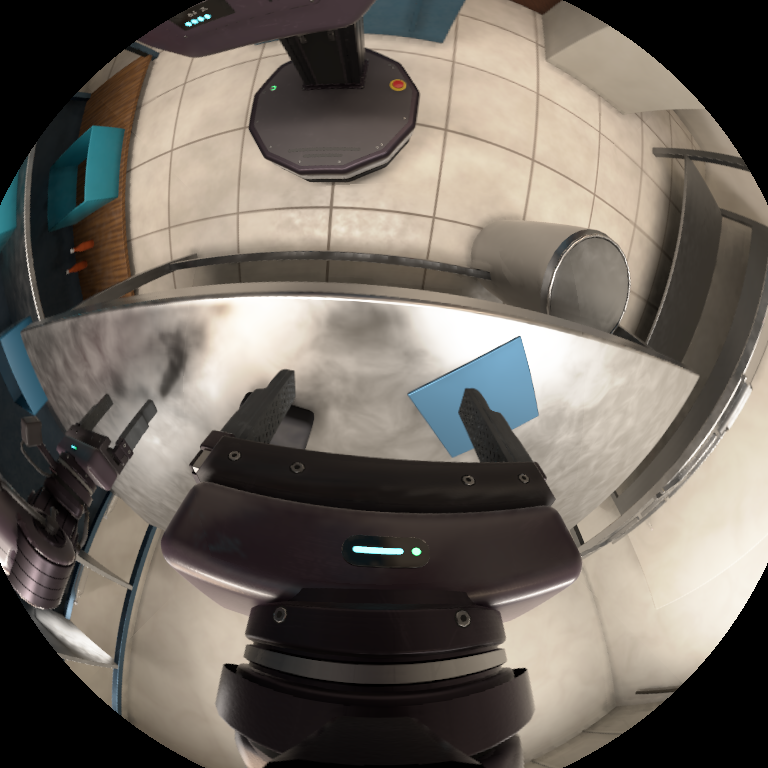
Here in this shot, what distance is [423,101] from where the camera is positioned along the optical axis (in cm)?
53.3

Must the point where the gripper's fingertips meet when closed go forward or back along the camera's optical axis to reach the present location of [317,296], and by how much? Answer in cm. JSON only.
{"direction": "forward", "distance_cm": 3.4}

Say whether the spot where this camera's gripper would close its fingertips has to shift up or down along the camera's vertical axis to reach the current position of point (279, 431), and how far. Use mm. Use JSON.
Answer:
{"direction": "down", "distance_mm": 43}

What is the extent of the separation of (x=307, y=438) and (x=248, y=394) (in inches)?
3.05

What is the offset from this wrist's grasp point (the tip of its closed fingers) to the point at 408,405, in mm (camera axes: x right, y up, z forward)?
(29, -17, 105)

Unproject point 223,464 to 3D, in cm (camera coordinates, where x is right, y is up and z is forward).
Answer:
(-4.7, -2.4, 6.2)

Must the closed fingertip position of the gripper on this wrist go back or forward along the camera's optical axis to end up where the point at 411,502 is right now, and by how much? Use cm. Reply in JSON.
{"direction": "back", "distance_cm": 10.2}

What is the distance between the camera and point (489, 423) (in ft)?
0.41

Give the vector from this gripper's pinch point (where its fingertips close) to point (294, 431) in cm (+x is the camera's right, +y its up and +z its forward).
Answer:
(-8.7, -4.2, 8.0)

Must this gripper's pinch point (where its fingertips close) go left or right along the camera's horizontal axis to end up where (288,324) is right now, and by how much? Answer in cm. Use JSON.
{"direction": "left", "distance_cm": 8.1}

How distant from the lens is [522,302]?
623 mm

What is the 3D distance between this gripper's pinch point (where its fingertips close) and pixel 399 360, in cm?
7.9

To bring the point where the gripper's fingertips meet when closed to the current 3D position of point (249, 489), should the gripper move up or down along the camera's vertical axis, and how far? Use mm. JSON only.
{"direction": "down", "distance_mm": 23}

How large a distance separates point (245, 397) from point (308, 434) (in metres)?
0.08

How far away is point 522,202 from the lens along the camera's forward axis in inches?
30.67

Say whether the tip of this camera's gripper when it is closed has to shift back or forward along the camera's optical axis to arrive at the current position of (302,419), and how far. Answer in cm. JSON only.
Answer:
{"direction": "forward", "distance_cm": 8.2}

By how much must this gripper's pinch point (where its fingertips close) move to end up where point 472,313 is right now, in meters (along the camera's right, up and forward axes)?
(0.081, 0.068, 0.048)

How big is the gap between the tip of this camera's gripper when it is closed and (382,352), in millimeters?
75

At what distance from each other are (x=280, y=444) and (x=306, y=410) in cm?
4.8

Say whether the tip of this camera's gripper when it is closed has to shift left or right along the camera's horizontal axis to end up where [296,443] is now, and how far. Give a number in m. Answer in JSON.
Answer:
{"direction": "left", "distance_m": 0.089}
